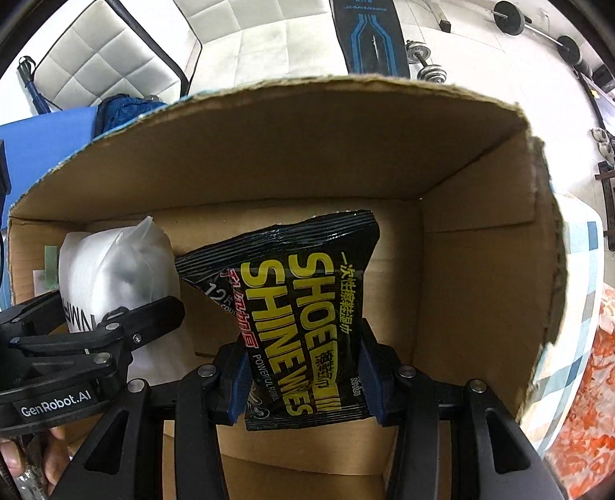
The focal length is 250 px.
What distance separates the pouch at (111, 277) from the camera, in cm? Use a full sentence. From the lens, the pouch at (111, 277) is about 10.0 cm away.
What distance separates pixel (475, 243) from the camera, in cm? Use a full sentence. From the lens, pixel (475, 243) is about 10.0 cm away.
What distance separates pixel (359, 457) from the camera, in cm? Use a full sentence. From the lens, pixel (359, 457) is about 17.9 cm away.
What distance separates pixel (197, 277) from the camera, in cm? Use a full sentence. From the lens, pixel (197, 277) is about 8.8 cm away.
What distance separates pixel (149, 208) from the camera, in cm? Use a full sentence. From the lens, pixel (149, 208) is about 19.3 cm away.
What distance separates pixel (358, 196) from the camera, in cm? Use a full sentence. From the lens, pixel (358, 196) is about 17.7 cm away.
